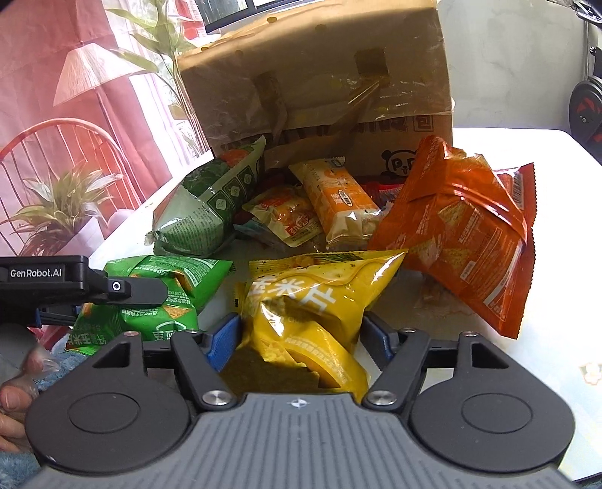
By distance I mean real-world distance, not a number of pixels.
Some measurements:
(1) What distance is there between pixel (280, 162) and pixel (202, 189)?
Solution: roughly 86 millimeters
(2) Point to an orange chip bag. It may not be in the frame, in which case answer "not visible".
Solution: (467, 233)
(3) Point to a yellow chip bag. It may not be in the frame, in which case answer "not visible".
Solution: (316, 312)
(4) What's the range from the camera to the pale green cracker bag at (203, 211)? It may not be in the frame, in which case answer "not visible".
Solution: roughly 249 millimeters
